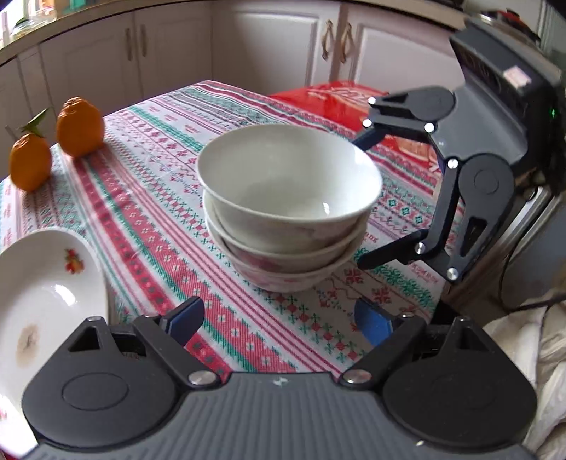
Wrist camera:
Which sits in front relative to the camera, the surface at x=276, y=337 or the red bag located at x=336, y=101?

I'd say the surface at x=276, y=337.

Tell me how far into the scene the patterned tablecloth located at x=149, y=226 sits, measured from the camera. (Unit: cm) No need to be exact.

The camera is 23cm from the patterned tablecloth located at x=149, y=226.

Order the surface at x=170, y=55 and the surface at x=66, y=188 by distance to the camera: which is closest?

The surface at x=66, y=188 is closer.

Checking: how far is the surface at x=385, y=283 from my camera right now in cm? No need to be exact.

Close to 21cm.

How much farther from the camera is the surface at x=93, y=242 than the surface at x=477, y=205 in cm? No need to be exact.

The gap is 8cm.

Using depth, how far is the red bag located at x=336, y=101 from the patterned tablecloth located at x=149, y=226 in cm? No need to be exact.

Approximately 46cm.

Camera-to-surface at x=468, y=191 range in cm? No need to be exact.

It's 13cm away.

